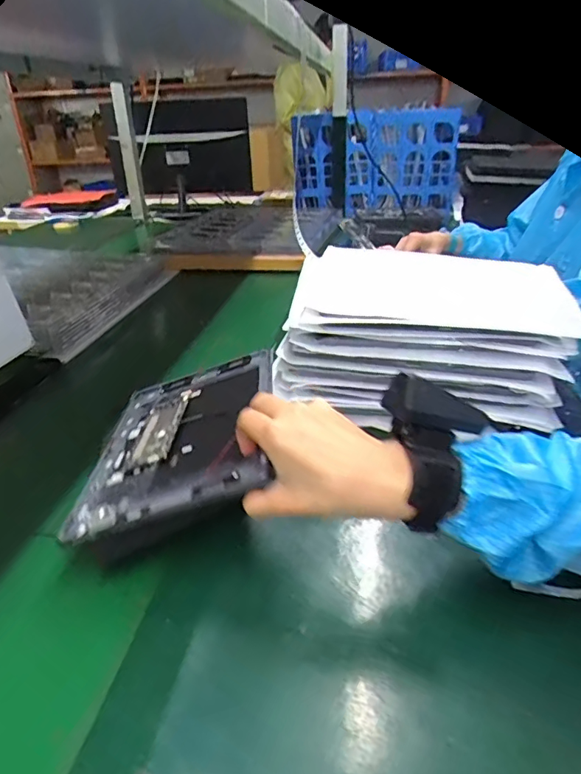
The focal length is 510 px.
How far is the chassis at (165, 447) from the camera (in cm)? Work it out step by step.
Edge pixels: (58, 536), (271, 466)
True size ≈ 20.9 cm
Apparent size = √((271 - 58)² + (536 - 466)²) = 224 px
Depth = focal length × true size / apparent size = 510 × 20.9 / 224 = 47.6 cm
